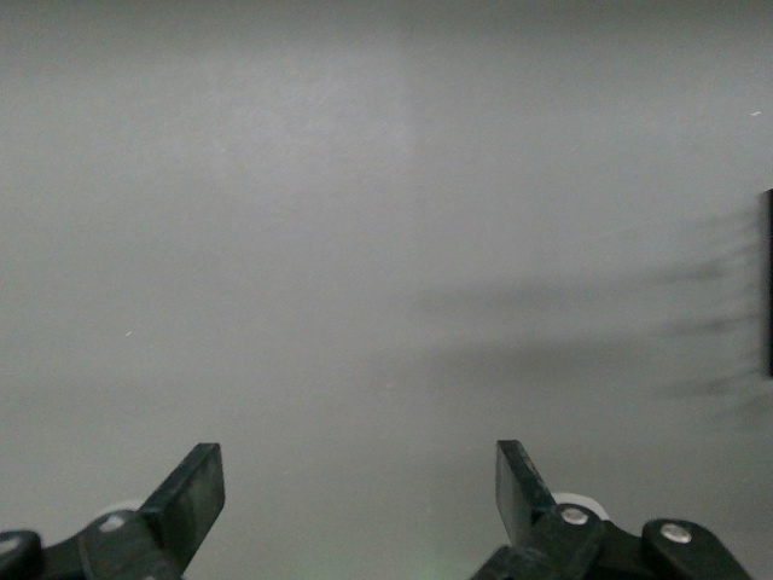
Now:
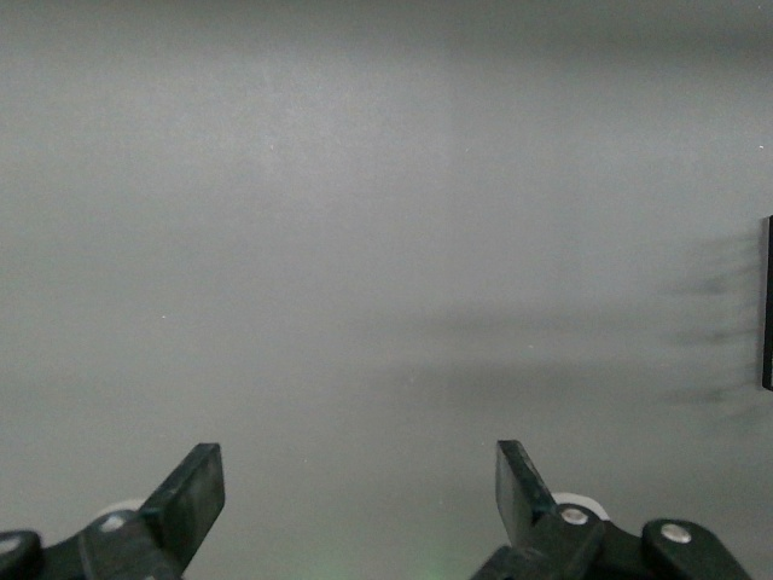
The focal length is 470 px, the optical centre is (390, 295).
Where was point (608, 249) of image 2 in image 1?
[590, 236]
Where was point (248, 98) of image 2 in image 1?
[193, 100]
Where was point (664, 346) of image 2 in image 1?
[658, 336]
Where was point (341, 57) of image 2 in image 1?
[287, 48]
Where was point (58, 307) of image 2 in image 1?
[21, 330]
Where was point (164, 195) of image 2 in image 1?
[117, 208]
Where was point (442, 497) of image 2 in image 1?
[430, 504]
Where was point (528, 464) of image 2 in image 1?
on the gripper
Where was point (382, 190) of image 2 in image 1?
[342, 188]
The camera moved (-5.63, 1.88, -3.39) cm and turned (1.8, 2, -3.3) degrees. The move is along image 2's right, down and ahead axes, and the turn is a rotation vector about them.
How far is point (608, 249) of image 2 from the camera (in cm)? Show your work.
Match in image 1: (590, 236)
Lens distortion: small
Without the rotation = (590, 236) rotated by (-1.8, -2, 3.3) degrees = (573, 263)
Shift in x = 573 − 608 = -35 px
Pixels from centre = 573 − 390 = 183 px
Depth = (focal length × move right − pixels from centre × move ahead) / shift = (470 × (-5.63) − 183 × (-3.39)) / (-35) = (-2646.1 − (-620.37)) / (-35) = -2025.73 / (-35) = 57.9 cm
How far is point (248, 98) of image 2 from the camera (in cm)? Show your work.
Match in image 1: (193, 100)
Lens distortion: small
Without the rotation = (193, 100) rotated by (-1.8, -2, 3.3) degrees = (187, 103)
Shift in x = 187 − 248 = -61 px
Pixels from centre = 187 − 390 = -203 px
Depth = (focal length × move right − pixels from centre × move ahead) / shift = (470 × (-5.63) − (-203) × (-3.39)) / (-61) = (-2646.1 − 688.17) / (-61) = -3334.27 / (-61) = 54.7 cm
